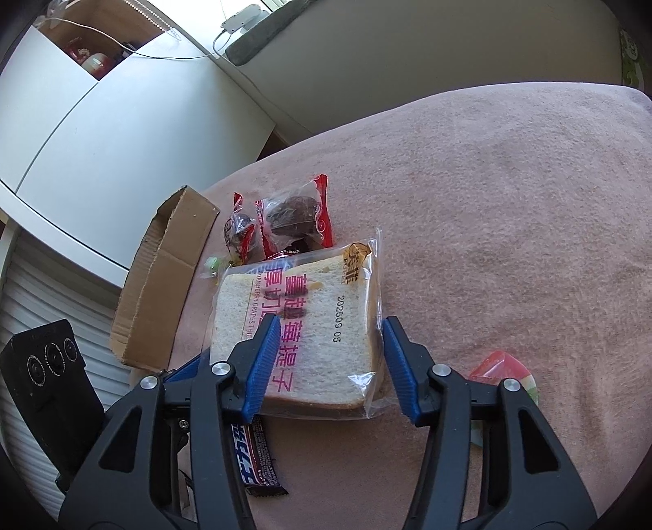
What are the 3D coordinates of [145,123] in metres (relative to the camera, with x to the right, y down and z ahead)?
(-0.420, -0.312, 0.407)

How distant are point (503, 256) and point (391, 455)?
0.399 ft

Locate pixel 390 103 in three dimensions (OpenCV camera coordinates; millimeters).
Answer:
(173, -422, 578)

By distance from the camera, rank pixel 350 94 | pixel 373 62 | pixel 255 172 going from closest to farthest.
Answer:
1. pixel 255 172
2. pixel 373 62
3. pixel 350 94

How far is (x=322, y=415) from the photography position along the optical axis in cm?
9.7

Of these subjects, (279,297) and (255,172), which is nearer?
(279,297)

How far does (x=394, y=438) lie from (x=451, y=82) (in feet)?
2.316

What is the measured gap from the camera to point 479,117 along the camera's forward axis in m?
0.158

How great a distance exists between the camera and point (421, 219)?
15.4cm

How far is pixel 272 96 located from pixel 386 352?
30.75 inches

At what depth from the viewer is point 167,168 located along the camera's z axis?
1.545ft

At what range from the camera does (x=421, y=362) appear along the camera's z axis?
0.078 meters

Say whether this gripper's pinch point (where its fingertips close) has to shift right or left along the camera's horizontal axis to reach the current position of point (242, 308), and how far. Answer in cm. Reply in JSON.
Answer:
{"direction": "left", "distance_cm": 5.1}

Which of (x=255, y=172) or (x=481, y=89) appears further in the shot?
(x=255, y=172)

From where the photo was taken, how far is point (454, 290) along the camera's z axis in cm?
12.3

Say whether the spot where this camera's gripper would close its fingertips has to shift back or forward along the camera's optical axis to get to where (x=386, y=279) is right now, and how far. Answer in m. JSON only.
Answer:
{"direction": "forward", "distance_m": 0.022}

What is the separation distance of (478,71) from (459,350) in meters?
0.662

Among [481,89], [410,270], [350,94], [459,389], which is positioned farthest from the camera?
[350,94]

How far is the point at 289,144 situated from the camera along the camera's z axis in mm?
825

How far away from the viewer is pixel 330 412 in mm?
95

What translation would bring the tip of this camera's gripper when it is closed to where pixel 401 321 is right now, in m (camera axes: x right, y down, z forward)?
(0.041, -0.001, 0.004)

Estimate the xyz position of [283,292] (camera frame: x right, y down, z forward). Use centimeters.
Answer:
(-2.4, 1.8, 13.4)

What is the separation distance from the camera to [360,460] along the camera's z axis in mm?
104

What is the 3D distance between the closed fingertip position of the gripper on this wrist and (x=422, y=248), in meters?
0.073

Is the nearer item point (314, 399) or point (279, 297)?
point (314, 399)

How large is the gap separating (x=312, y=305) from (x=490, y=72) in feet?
2.257

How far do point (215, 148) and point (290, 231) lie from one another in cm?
54.3
